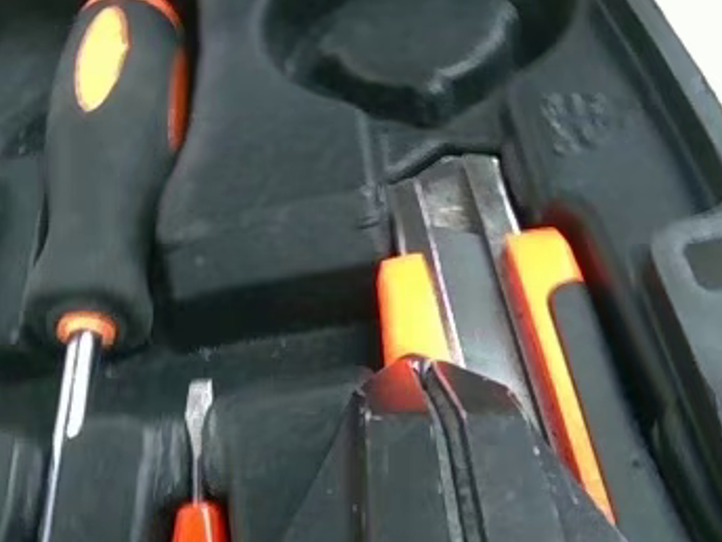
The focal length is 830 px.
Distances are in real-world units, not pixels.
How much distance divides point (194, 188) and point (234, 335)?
0.025 metres

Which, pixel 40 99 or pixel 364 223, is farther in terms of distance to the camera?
pixel 40 99

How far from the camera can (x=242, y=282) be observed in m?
0.131

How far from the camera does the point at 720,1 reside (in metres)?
0.185

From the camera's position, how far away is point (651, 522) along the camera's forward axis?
0.094m

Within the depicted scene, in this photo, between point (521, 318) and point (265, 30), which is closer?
point (521, 318)

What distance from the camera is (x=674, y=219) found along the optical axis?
4.58 inches

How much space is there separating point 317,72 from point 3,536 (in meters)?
0.098

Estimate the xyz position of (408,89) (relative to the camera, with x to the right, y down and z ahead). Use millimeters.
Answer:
(9, -32, 153)

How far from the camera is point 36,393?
13.2 cm

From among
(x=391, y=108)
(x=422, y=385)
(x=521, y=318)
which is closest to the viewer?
(x=422, y=385)

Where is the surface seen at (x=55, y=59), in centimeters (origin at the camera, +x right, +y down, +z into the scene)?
(-6.5, -4.5, 18.1)

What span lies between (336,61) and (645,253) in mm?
73

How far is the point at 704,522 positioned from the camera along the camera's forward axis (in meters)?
0.092

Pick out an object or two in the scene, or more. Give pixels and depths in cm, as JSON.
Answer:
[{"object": "utility knife", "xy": [490, 311], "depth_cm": 11.9}]

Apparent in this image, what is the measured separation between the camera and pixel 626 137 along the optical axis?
129 millimetres

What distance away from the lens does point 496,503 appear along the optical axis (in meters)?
0.066
